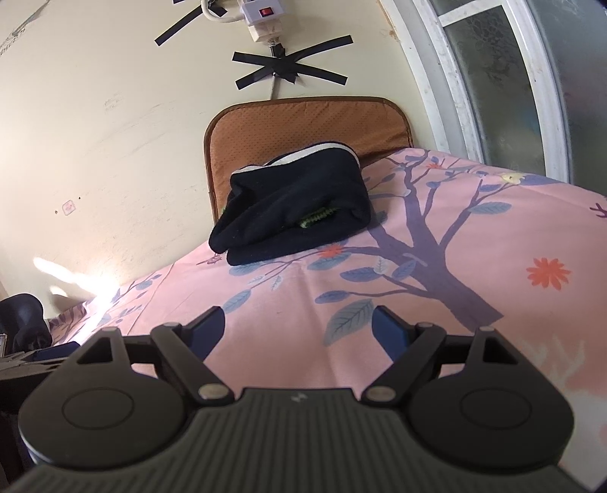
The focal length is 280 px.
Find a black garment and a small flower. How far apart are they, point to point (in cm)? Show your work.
Black garment: at (258, 226), depth ≈ 30.4 cm
Small flower: at (332, 250), depth ≈ 28.1 cm
Gap in the image plane ≈ 8.1 cm
Depth gap = 30.4 - 28.1 = 2.3 cm
Distance = √(gap in the image plane² + depth gap²) = √(8.1² + 2.3²) = 8.4 cm
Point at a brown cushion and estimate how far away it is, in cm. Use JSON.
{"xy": [256, 132], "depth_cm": 44.1}
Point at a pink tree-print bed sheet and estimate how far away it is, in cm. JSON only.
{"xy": [466, 245], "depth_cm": 19.3}
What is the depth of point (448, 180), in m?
0.289
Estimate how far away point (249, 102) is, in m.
0.435
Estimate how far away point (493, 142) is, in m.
0.422
